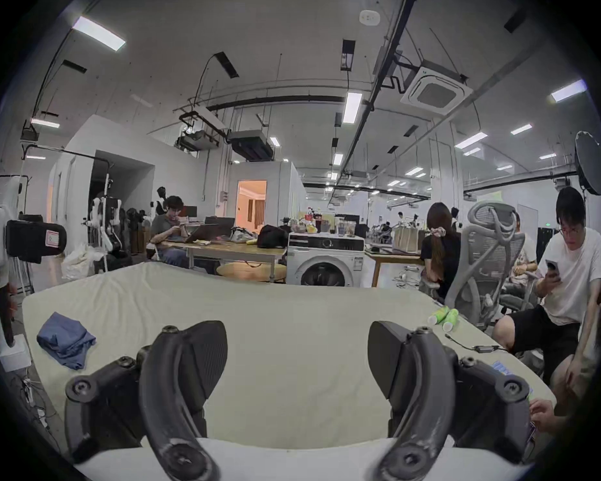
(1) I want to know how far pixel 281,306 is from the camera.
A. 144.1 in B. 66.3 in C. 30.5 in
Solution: C.
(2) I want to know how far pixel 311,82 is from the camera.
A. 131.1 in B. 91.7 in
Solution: A.
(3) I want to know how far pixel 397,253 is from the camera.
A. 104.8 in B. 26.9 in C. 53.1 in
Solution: C.
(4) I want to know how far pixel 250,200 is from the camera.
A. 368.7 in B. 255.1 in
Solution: B.
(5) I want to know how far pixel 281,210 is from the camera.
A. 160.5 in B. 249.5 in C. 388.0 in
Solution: B.
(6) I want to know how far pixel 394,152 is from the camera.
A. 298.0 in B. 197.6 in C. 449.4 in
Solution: A.
